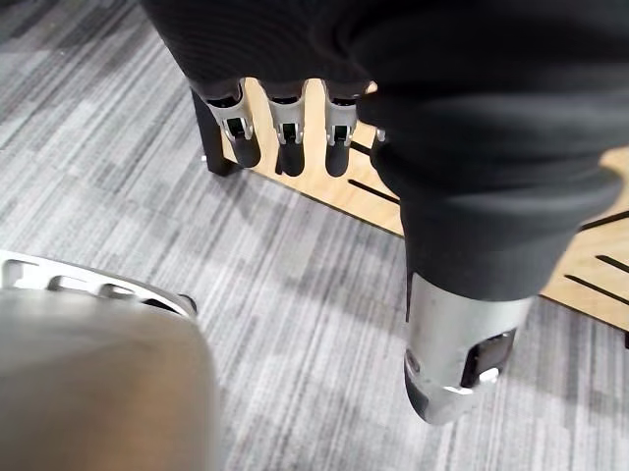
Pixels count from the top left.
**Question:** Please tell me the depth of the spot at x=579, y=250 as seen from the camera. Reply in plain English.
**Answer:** It's roughly 20 inches from the lens.

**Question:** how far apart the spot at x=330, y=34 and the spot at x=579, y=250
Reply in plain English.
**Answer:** approx 25 inches

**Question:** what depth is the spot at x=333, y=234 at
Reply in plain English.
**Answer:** Depth: 26 inches.

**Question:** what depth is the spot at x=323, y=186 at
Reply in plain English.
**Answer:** 23 inches or so.

